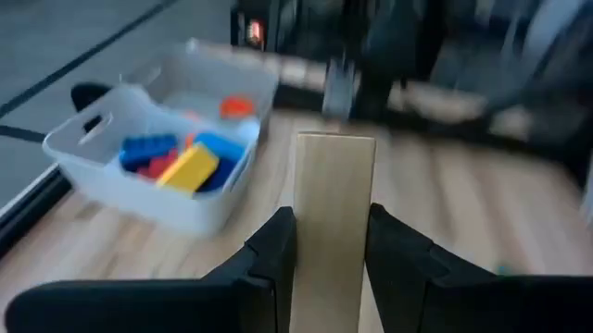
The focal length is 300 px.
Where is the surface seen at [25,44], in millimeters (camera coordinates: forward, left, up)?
(2123, 1956, 890)

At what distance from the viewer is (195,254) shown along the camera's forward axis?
32.4cm

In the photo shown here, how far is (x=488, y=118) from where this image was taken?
491 mm

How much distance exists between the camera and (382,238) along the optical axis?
8.2 centimetres

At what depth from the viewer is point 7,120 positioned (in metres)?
1.565

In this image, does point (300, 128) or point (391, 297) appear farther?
point (300, 128)

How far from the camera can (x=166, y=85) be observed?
19.69 inches

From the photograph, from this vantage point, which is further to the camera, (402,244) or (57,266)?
(57,266)

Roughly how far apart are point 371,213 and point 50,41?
2987mm

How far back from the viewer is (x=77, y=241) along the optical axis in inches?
12.35

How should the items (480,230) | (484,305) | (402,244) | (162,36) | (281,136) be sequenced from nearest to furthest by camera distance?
(484,305), (402,244), (480,230), (281,136), (162,36)

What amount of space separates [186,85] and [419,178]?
420 mm

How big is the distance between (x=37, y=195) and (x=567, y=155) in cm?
79.4

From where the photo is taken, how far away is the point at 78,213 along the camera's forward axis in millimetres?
337

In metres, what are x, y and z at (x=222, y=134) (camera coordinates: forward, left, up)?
(0.390, 0.099, 0.045)

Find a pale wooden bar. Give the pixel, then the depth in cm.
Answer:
(334, 185), 9.7 cm

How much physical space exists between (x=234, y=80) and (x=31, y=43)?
2591mm

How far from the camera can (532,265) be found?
0.375 meters
